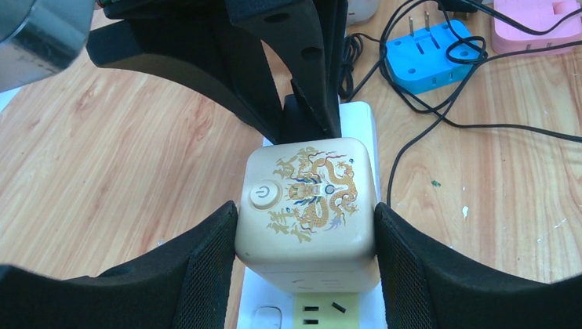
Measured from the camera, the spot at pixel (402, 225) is four inches away.
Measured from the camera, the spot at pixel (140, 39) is four inches away.
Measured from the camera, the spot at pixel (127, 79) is sixteen inches away.
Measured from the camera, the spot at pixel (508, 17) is ten inches away.
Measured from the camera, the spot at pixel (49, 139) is sixteen inches away.
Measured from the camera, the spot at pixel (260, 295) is seven inches away.
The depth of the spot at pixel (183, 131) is thirteen inches.
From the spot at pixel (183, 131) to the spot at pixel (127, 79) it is six inches.
